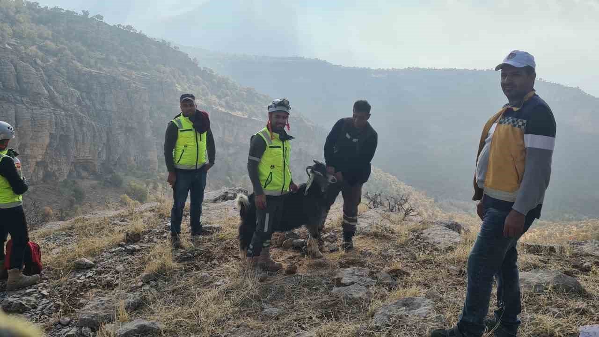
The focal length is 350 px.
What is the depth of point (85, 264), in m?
4.52
